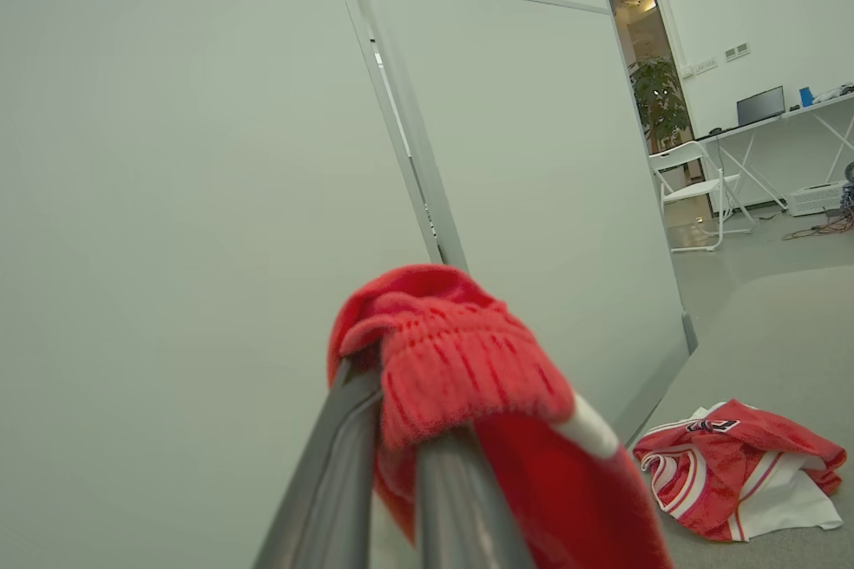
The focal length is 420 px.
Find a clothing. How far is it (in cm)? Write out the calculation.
Location: (745, 480)
Edge pixels: (731, 400), (751, 537)
Size in the image = √((751 − 731)² + (537 − 400)²) = 138 px
Real size ≈ 15.0 cm
Distance = focal length × real size ÷ size in the image = 420 × 15.0 ÷ 138 = 45.7 cm
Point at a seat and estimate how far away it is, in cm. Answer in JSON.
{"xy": [686, 153], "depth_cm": 268.6}
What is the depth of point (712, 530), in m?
0.45
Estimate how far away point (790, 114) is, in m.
2.79
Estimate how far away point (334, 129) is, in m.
0.66
